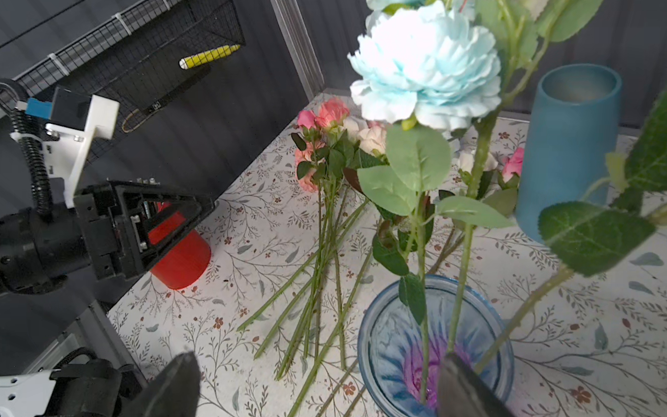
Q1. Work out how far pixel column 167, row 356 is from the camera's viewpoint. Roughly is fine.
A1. 57 centimetres

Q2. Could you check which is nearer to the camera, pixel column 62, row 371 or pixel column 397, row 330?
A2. pixel column 397, row 330

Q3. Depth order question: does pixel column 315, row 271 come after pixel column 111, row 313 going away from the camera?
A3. no

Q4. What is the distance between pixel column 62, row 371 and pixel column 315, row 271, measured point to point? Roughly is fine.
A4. 34 centimetres

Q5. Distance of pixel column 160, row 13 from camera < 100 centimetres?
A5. yes

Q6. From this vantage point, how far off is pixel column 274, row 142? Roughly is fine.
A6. 86 centimetres

